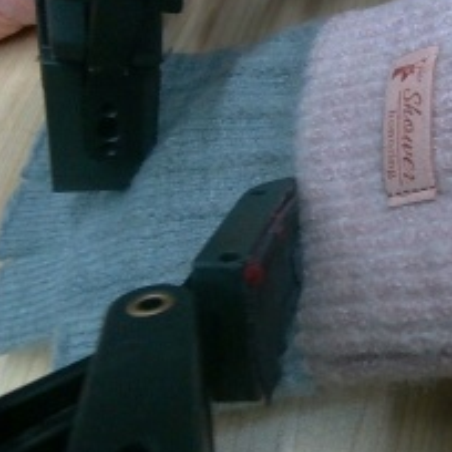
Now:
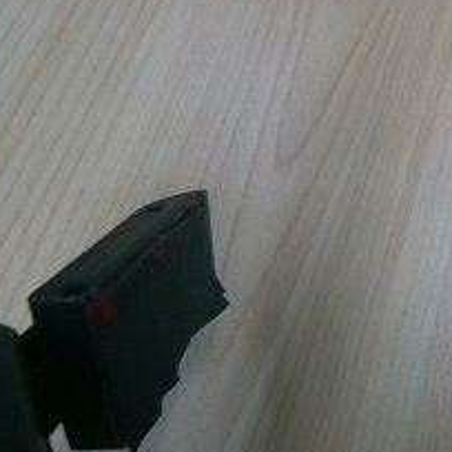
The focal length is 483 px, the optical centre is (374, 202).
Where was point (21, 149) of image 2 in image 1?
out of view
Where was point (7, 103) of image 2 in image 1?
out of view
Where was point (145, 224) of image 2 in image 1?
on the gripper
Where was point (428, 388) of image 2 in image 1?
out of view
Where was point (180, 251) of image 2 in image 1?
on the gripper
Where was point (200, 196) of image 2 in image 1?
on the gripper
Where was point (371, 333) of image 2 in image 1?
out of view
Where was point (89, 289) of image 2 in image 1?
on the gripper
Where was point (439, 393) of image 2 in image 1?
out of view
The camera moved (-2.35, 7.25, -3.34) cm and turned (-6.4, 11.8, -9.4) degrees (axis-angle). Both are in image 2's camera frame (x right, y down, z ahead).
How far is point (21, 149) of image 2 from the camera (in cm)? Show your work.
Same point in image 1: out of view, so can't triangulate
Depth by eye ≈ 12.9 cm
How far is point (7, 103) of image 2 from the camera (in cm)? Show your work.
Same point in image 1: out of view, so can't triangulate
Depth by eye ≈ 13.5 cm
